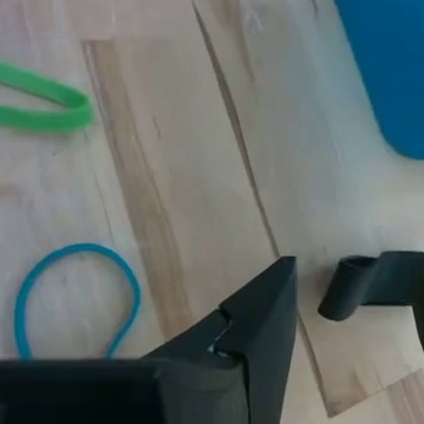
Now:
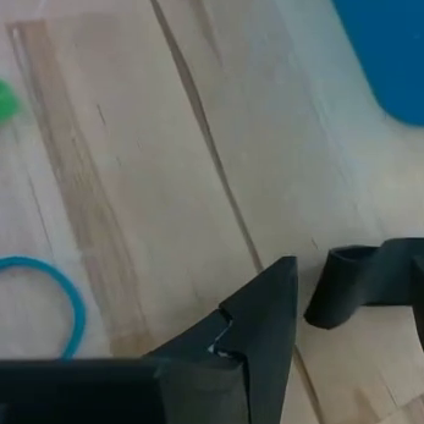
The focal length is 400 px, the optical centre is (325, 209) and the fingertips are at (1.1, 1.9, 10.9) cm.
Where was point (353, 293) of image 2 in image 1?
[356, 294]
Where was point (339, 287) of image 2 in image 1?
[346, 289]
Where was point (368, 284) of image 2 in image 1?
[368, 287]
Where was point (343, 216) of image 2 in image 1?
[349, 230]
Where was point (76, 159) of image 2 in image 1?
[134, 163]
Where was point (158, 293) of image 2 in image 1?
[199, 283]
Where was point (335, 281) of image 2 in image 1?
[344, 284]
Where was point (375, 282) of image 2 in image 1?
[373, 286]
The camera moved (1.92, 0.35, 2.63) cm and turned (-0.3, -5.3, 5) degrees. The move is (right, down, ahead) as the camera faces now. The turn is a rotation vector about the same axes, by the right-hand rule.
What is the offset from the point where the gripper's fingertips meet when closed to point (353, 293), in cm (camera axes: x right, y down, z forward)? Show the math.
Same point in image 1: (356, 294)
Lens distortion: small
Corrected for the turn = (356, 294) rotated by (0.3, 5.3, -5) degrees = (401, 288)
Parallax in x = 401 - 353 = 48 px
Pixels from centre = 401 - 325 = 76 px
Depth = (focal length * move right - pixels from centre * move ahead) / parallax = (400 * 1.92 - 76 * 2.63) / 48 = (768 - 199.88) / 48 = 568.12 / 48 = 11.8 cm
Right of the camera = (x - centre x) * depth / focal length = (353 - 325) * 11.8 / 400 = 0.8 cm
Down from the camera = (y - centre y) * depth / focal length = (293 - 209) * 11.8 / 400 = 2.5 cm
From the fingertips = (right, down, depth) - fingertips = (0.8, 2.5, 11.8) - (1.1, 1.9, 10.9) = (-0.3, 0.6, 0.9) cm
Between the fingers? maybe
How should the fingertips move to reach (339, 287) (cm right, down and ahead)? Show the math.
Same point in image 1: (346, 289)
Lens distortion: small
Corrected for the turn = (346, 289) rotated by (0.3, 5.3, -5) degrees = (390, 284)
Parallax in x = 390 - 339 = 51 px
Pixels from centre = 390 - 325 = 65 px
Depth = (focal length * move right - pixels from centre * move ahead) / parallax = (400 * 1.92 - 65 * 2.63) / 51 = (768 - 170.95) / 51 = 597.05 / 51 = 11.7 cm
Right of the camera = (x - centre x) * depth / focal length = (339 - 325) * 11.7 / 400 = 0.4 cm
Down from the camera = (y - centre y) * depth / focal length = (287 - 209) * 11.7 / 400 = 2.3 cm
From the fingertips = (right, down, depth) - fingertips = (0.4, 2.3, 11.7) - (1.1, 1.9, 10.9) = (-0.7, 0.4, 0.8) cm
Between the fingers? maybe
